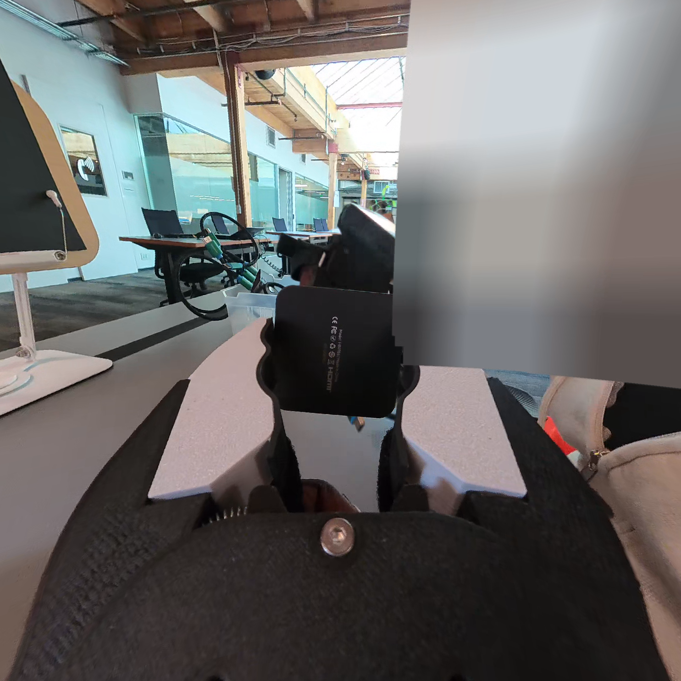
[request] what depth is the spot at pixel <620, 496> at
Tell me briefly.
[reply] The depth of the spot at pixel <620, 496> is 0.170 m.
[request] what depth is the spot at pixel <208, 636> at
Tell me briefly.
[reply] The depth of the spot at pixel <208, 636> is 0.039 m.
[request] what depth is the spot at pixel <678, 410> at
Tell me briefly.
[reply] The depth of the spot at pixel <678, 410> is 0.166 m.
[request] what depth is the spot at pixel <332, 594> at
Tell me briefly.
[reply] The depth of the spot at pixel <332, 594> is 0.043 m.
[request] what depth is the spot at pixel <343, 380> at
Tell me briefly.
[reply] The depth of the spot at pixel <343, 380> is 0.132 m.
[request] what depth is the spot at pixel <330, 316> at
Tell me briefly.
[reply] The depth of the spot at pixel <330, 316> is 0.129 m.
